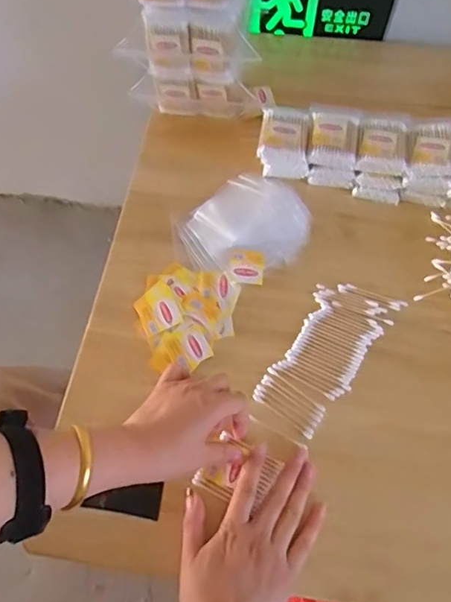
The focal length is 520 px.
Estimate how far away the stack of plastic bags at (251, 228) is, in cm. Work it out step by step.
Opposite edges: (177, 228), (311, 228)
Actual size ≈ 16.7 cm
Size in the image = 311 − 177 = 134 px
Distance from the camera = focal length × actual size ÷ size in the image = 520 × 16.7 ÷ 134 = 64.8 cm
